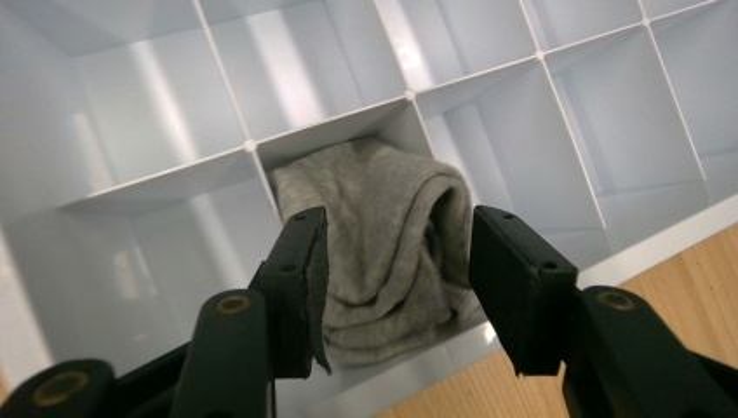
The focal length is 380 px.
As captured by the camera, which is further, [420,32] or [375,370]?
[420,32]

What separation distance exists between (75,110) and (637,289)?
29.7 centimetres

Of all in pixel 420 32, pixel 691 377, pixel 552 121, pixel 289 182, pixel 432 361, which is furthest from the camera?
pixel 420 32

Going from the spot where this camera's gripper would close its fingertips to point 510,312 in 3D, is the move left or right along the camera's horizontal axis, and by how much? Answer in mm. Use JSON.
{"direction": "right", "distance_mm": 19}

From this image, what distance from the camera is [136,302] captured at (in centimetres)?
14.0

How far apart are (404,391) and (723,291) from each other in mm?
252

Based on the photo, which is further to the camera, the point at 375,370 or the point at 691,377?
the point at 375,370

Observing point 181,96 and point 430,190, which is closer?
point 430,190

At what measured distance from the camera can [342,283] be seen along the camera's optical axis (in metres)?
0.109

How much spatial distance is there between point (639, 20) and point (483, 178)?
99mm

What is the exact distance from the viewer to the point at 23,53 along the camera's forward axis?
0.125 metres

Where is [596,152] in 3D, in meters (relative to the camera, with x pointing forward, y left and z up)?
(0.215, -0.130, 0.032)

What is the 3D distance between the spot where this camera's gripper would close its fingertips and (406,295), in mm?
19

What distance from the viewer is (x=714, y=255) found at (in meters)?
0.237

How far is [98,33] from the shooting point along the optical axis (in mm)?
153

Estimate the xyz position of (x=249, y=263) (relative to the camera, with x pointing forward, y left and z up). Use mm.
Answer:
(172, 54, -25)

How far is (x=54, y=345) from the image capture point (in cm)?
8.8

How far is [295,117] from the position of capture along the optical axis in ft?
0.596

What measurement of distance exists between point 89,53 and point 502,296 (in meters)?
0.191

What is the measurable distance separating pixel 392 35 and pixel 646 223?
14.5 centimetres

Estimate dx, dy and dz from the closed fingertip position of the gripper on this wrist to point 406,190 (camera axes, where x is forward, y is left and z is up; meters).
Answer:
(-0.003, -0.002, 0.012)

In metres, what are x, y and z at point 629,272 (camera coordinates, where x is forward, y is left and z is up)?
(0.122, -0.085, -0.021)

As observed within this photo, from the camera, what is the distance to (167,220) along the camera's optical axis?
16.5 centimetres

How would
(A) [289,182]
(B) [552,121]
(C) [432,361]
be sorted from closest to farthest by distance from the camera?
(C) [432,361]
(A) [289,182]
(B) [552,121]

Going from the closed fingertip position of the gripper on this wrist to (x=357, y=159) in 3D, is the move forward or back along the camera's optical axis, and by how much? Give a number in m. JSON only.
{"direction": "forward", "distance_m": 0.045}

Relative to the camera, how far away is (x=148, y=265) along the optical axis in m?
0.162

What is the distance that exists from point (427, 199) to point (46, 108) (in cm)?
12.9
